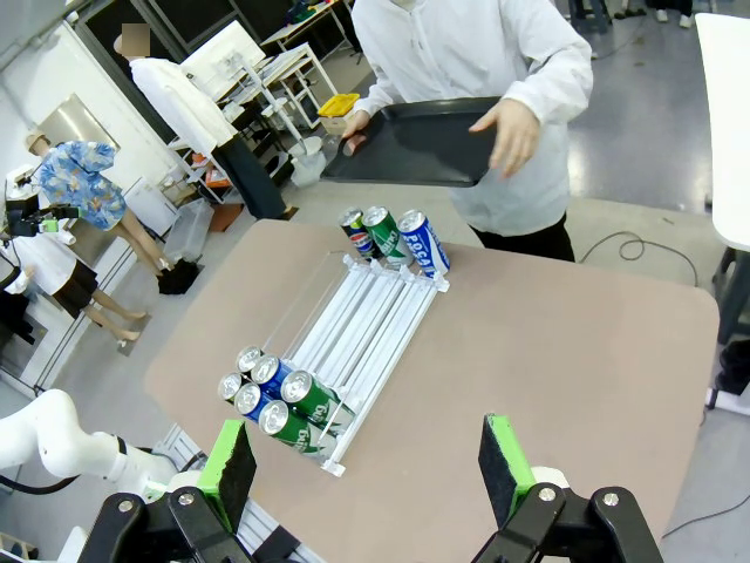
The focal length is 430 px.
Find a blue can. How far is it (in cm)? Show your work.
Location: (270, 374)
Edge pixels: (262, 389), (281, 362)
Size in the image = √((281 − 262)² + (389 − 362)²) = 33 px
Actual size ≈ 5.1 cm
Distance = focal length × actual size / size in the image = 430 × 5.1 / 33 = 66.5 cm
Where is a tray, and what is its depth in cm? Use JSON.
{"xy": [420, 143], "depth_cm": 76.5}
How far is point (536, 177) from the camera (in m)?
0.835
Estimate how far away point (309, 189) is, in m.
3.057
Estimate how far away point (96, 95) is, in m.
3.245
